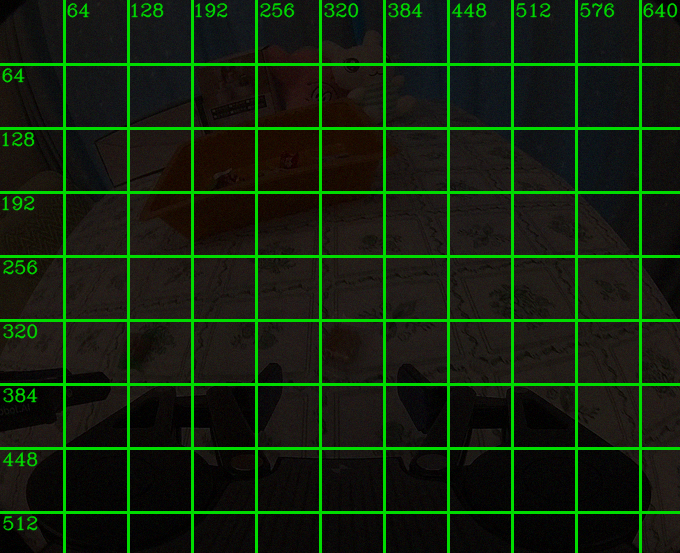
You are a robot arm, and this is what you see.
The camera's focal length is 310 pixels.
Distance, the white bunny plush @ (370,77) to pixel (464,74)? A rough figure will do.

~14 inches

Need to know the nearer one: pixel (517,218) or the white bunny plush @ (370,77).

Pixel (517,218)

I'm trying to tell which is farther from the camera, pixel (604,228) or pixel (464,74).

Pixel (464,74)

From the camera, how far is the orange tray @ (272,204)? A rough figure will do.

~13 inches

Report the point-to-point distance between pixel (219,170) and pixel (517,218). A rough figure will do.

~16 inches

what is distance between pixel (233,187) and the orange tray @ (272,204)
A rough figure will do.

~2 inches

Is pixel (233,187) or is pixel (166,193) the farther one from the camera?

Pixel (166,193)

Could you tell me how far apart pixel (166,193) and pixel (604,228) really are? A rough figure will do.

~20 inches

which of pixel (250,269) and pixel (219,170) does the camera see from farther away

Pixel (219,170)

